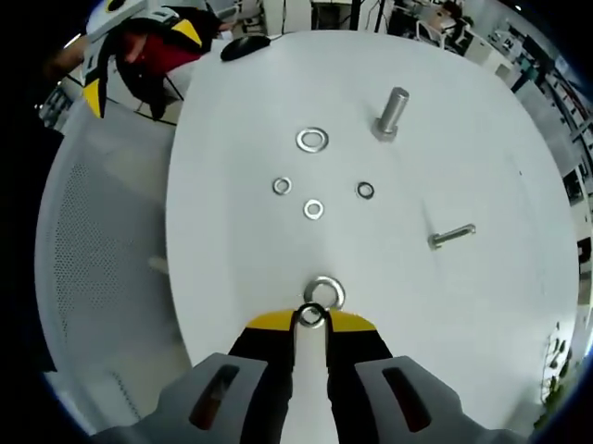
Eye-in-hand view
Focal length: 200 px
what is distance of the large washer located at 323,293 to the camera
(A) 16cm
(B) 26cm
-> A
what is distance of the large bolt located at 391,113 to the camera
(A) 16cm
(B) 10cm
-> A
what is distance of point 271,240 to the camera
(A) 18cm
(B) 12cm
-> A
